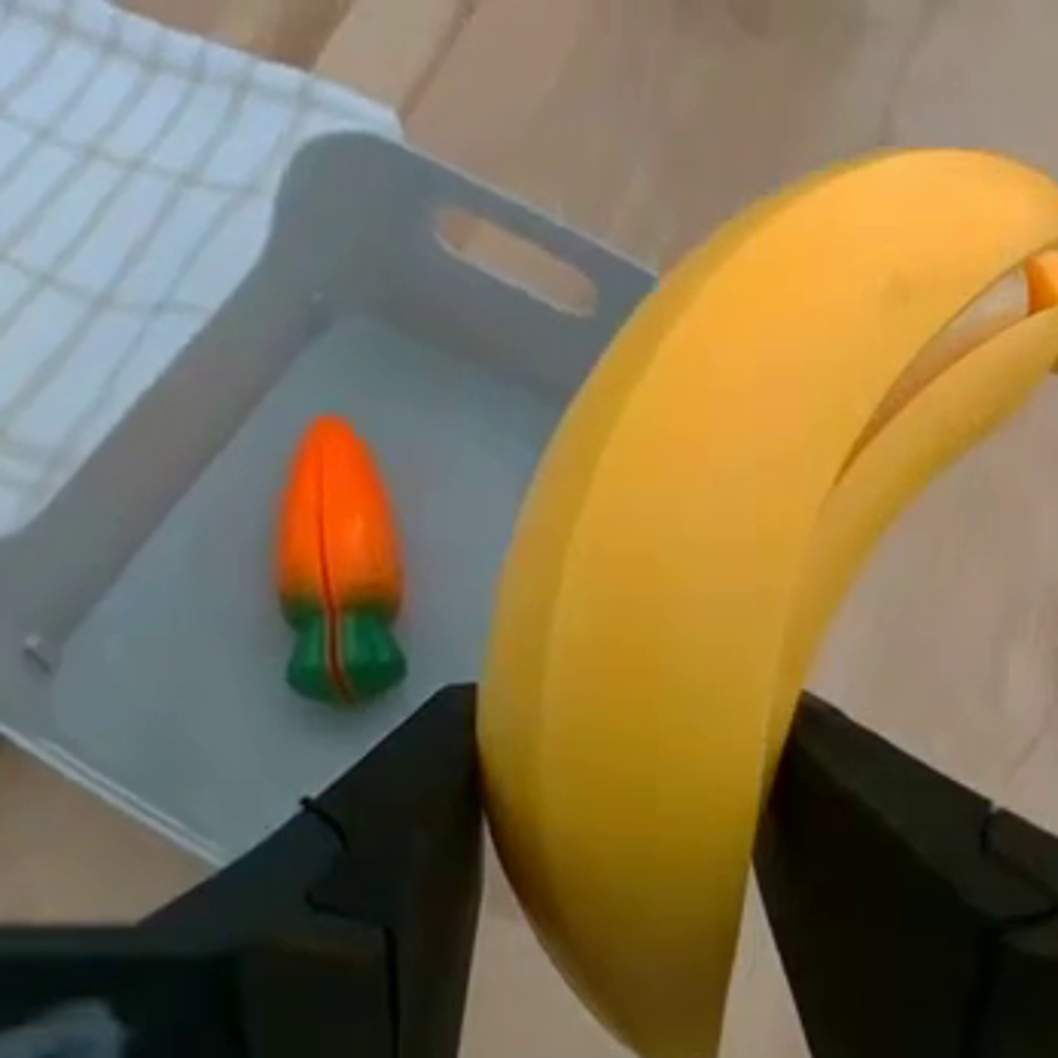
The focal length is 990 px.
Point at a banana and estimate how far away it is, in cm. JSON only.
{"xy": [779, 400], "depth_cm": 8.1}
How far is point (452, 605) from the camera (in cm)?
31.5
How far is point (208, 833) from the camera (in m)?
0.275
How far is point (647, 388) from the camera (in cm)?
8.2
